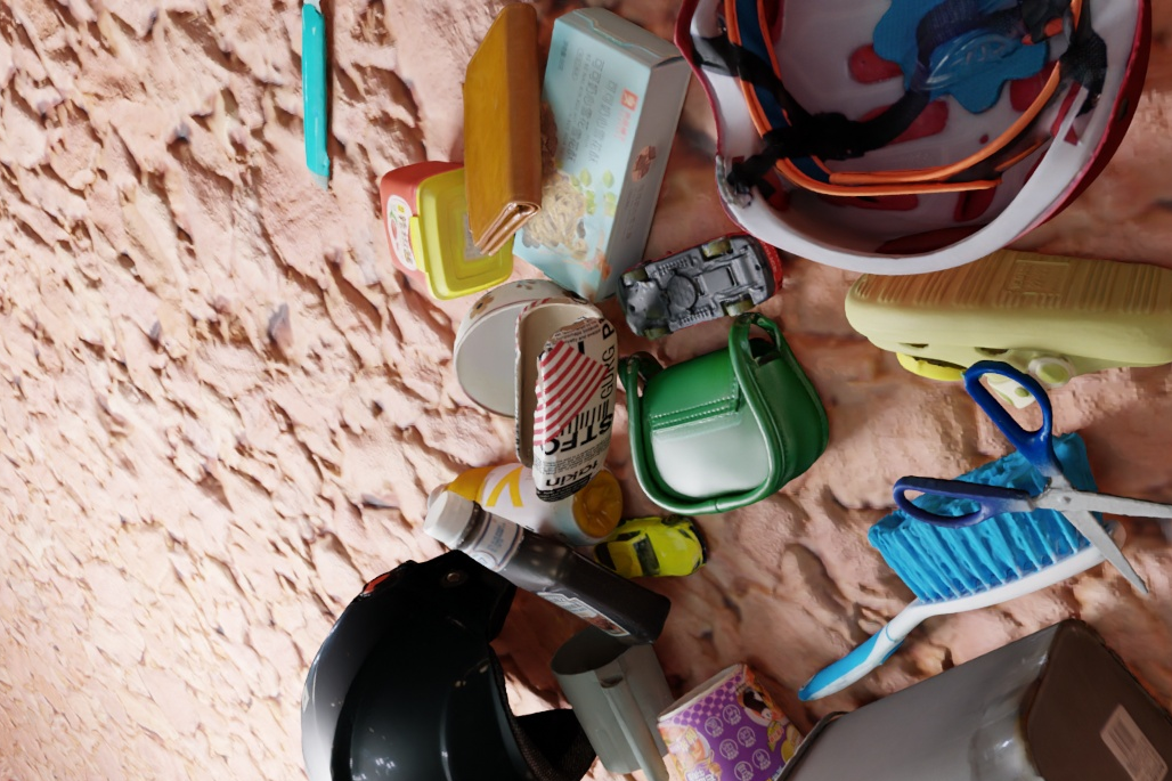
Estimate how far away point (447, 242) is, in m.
0.72
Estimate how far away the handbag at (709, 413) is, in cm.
70.4
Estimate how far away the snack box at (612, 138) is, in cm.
67.7
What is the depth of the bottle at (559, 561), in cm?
79.5
